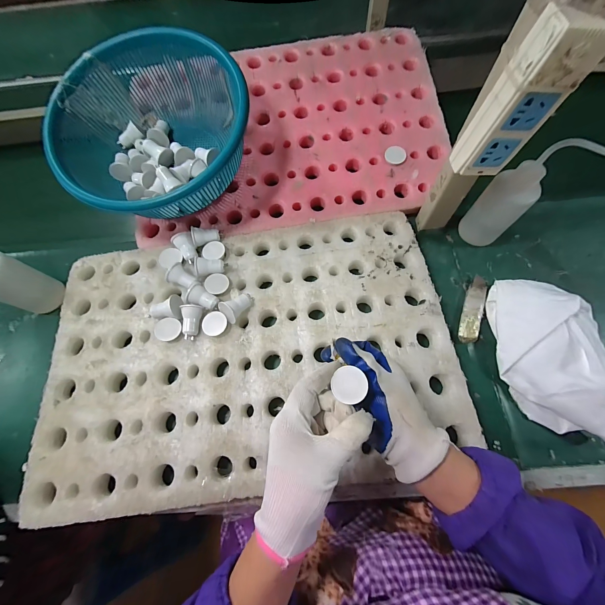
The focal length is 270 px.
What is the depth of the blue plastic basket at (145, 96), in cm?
42.3
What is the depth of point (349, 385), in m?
0.26
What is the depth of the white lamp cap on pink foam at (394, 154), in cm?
46.3
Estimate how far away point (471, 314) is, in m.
0.41
